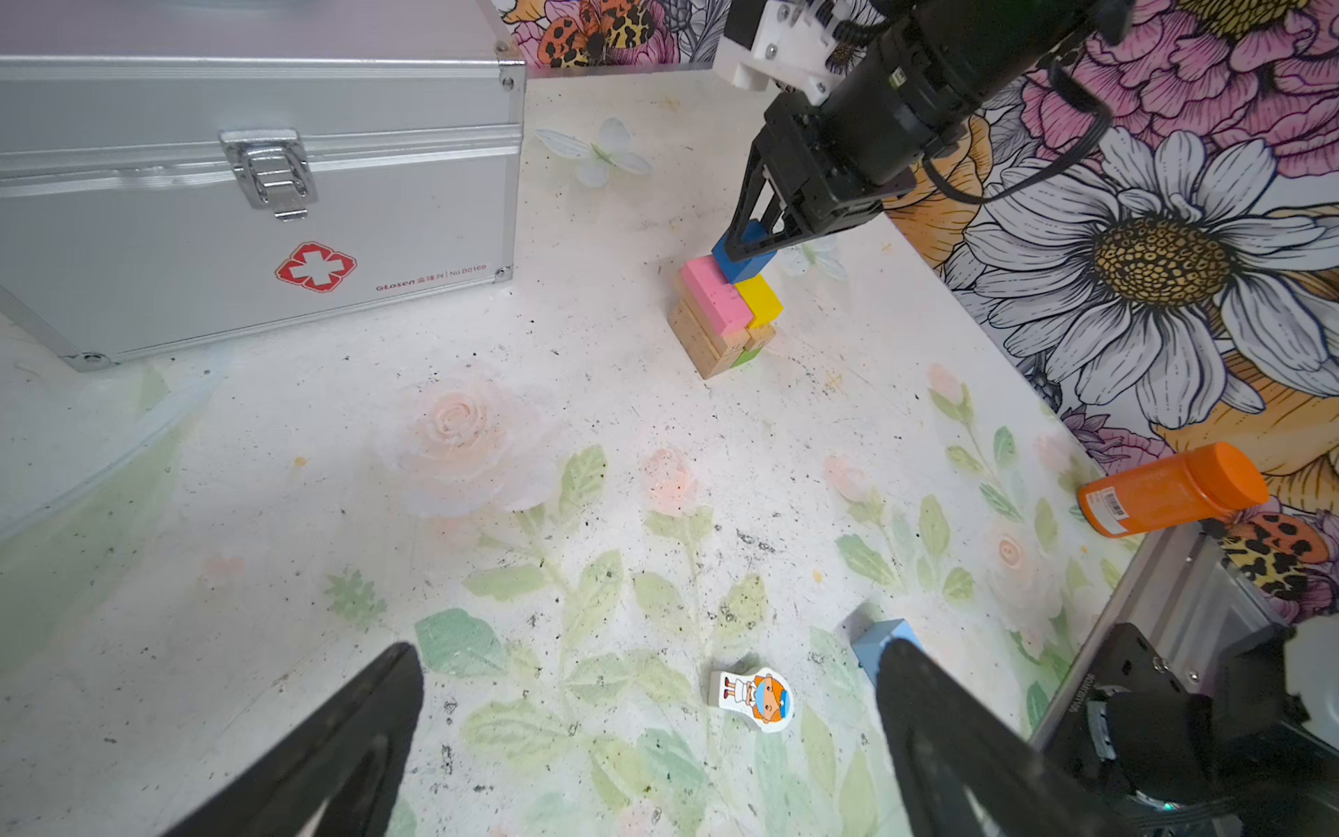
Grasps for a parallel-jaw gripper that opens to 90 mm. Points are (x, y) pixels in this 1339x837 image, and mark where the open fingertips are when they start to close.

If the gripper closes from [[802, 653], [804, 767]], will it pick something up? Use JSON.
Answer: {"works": false, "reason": "misses"}

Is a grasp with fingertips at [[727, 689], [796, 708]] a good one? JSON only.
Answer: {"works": false, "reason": "finger_hits_object"}

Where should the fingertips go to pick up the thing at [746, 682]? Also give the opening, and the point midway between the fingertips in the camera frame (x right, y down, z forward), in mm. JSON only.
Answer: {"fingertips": [[750, 758], [754, 642]], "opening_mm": 59, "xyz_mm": [62, 171, 292]}

